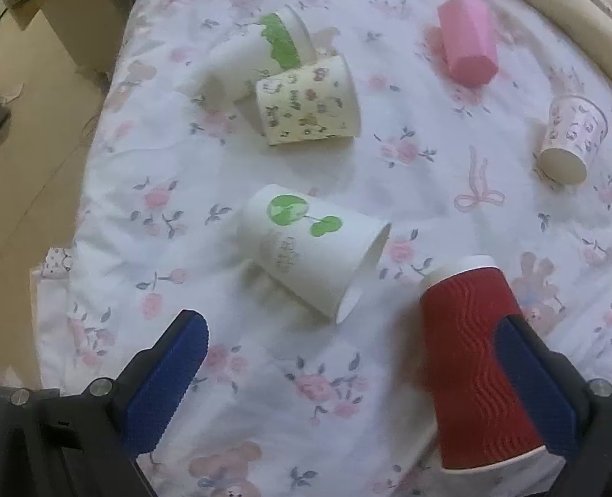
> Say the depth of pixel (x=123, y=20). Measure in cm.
Roughly 42 centimetres.
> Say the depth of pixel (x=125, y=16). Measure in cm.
Roughly 41 centimetres.
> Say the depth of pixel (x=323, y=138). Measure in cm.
Roughly 27 centimetres.
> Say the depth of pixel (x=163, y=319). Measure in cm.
Roughly 23 centimetres.
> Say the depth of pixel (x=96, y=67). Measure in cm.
Roughly 76 centimetres.
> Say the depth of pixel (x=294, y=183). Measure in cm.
Roughly 27 centimetres.
